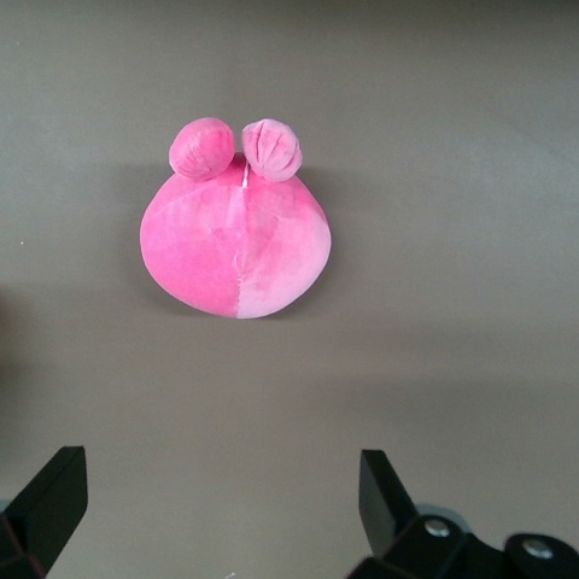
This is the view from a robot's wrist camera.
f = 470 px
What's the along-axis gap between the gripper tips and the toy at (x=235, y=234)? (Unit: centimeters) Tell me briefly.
Approximately 25.3cm.

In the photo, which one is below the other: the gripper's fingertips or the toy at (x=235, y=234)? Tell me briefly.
The gripper's fingertips appear below the toy at (x=235, y=234) in the photo.

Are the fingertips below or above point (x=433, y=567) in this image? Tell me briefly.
The fingertips appear above point (x=433, y=567) in the image.

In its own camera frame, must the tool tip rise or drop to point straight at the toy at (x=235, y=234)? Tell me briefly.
Direction: up.

